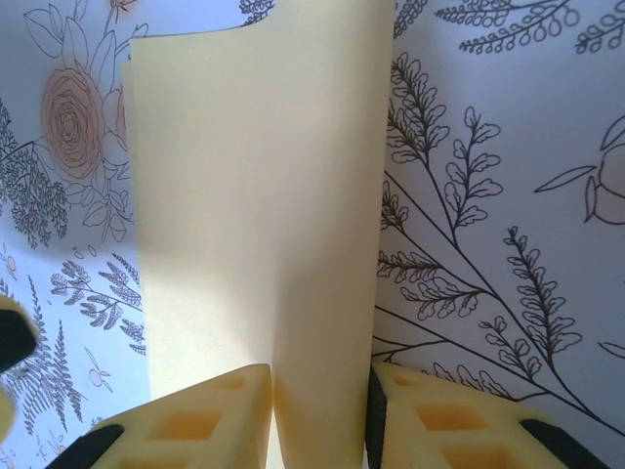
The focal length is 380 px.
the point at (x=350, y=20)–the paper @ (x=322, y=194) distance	4 centimetres
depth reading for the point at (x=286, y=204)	9 centimetres
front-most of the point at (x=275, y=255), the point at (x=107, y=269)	the point at (x=275, y=255)
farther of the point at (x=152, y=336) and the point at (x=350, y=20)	the point at (x=152, y=336)
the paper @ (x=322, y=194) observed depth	9 centimetres
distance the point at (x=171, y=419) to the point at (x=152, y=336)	7 centimetres
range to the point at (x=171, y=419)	7 centimetres
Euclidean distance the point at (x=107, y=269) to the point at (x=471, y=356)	13 centimetres
